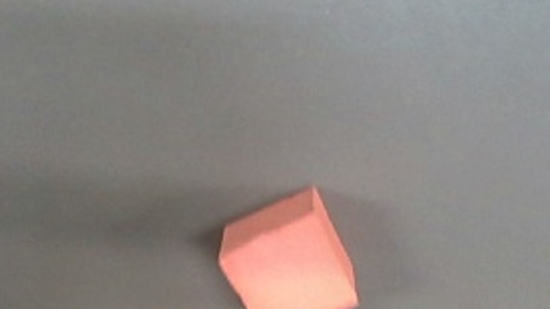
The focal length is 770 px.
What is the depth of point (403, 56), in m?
0.451
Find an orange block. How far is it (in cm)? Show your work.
Position in the image: (281, 256)
Endpoints: (237, 291), (340, 243)
Size in pixels = sqrt((340 - 237)**2 + (291 - 243)**2) = 114 px
Actual size ~ 6.5 cm
Depth = focal length * actual size / size in pixels = 770 * 6.5 / 114 = 43.9 cm
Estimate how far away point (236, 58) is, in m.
0.454
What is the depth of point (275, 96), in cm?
46.2
